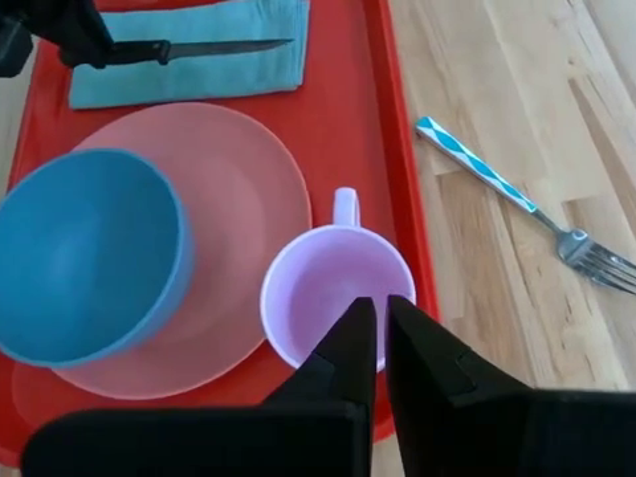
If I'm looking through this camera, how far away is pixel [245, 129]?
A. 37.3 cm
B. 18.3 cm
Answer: A.
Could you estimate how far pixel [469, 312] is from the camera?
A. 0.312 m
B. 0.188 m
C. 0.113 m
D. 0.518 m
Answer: A.
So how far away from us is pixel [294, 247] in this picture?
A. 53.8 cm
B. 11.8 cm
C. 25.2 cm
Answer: C.
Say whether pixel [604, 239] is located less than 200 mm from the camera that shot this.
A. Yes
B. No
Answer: B.
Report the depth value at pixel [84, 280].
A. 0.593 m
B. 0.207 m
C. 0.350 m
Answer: C.
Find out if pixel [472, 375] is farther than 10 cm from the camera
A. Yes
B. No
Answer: B.
